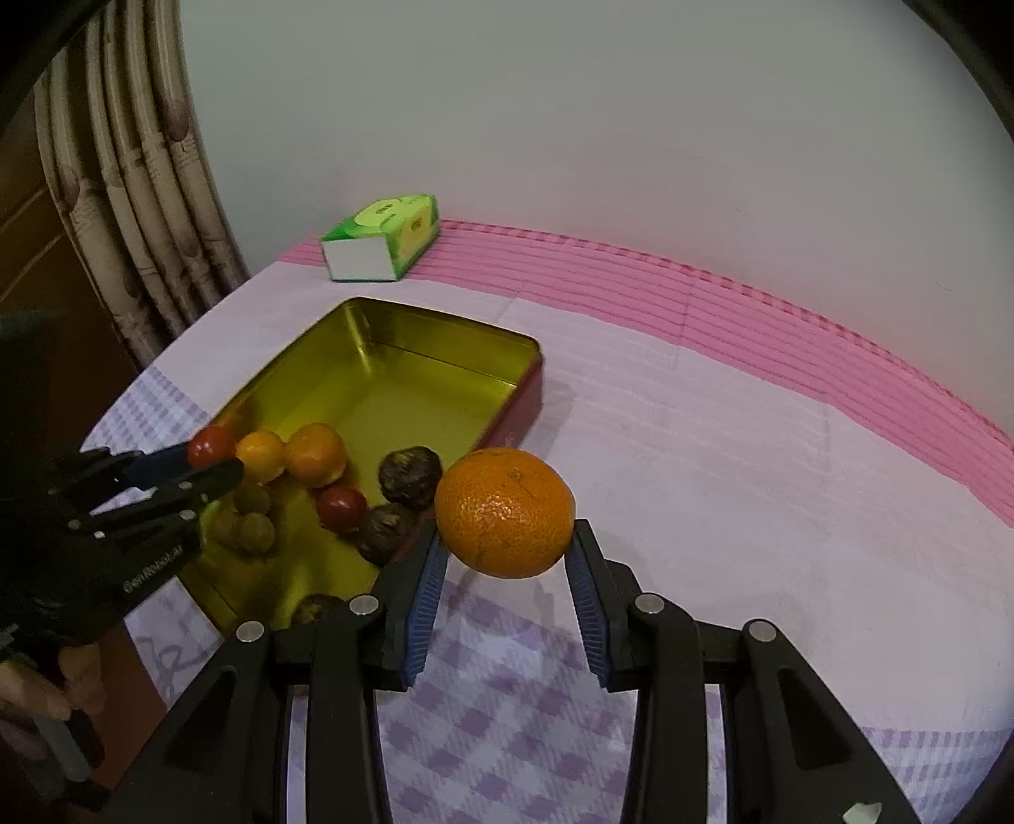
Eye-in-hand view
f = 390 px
**Question:** Is the breadth of the orange seen at x=501, y=504 smaller than 2 cm? Reply YES or NO.
**Answer:** NO

**Question:** how far the red tomato seen at x=213, y=444 from the cloth seen at x=765, y=464
Use centimetres. Digits only.
**Answer:** 33.7

**Question:** Which object, the gold tin tray seen at x=396, y=376 or the cloth seen at x=765, y=464, has more distance to the camera?
**Answer:** gold tin tray

**Question:** Find the depth of the orange seen at x=501, y=504. Use centimetres. Digits only.
**Answer:** 10.3

